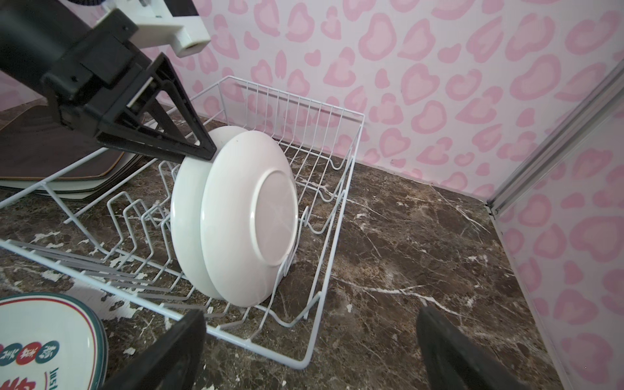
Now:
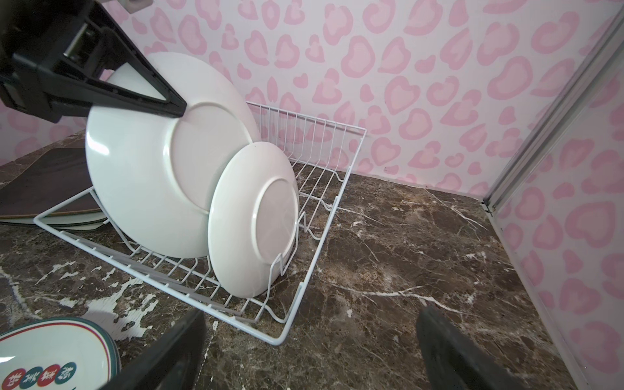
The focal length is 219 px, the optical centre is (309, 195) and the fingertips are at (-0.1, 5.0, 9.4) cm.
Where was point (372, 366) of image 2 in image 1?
[369, 363]
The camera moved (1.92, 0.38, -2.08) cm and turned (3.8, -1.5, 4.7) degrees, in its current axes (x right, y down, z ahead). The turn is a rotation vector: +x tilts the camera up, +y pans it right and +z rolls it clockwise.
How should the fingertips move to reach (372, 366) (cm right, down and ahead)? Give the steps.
Same point in image 1: (369, 363)
Lens distortion: small
Without the rotation = (369, 363) rotated by (-3.8, 1.5, -4.7) degrees = (394, 383)
Shift in x = 394 - 372 = 22 px
Pixels from centre = 394 - 309 = 85 px
Depth = (focal length × move right - pixels from centre × move ahead) / shift = (219 × 1.92 - 85 × (-2.08)) / 22 = (420.48 - (-176.8)) / 22 = 597.28 / 22 = 27.1 cm
Right of the camera ≈ 7.8 cm
Down from the camera ≈ 19.9 cm
Offset = (right, down, depth) - fingertips = (7.8, 19.9, 27.1) - (-0.1, 5.0, 9.4) = (7.9, 14.9, 17.7) cm
Between the fingers? no
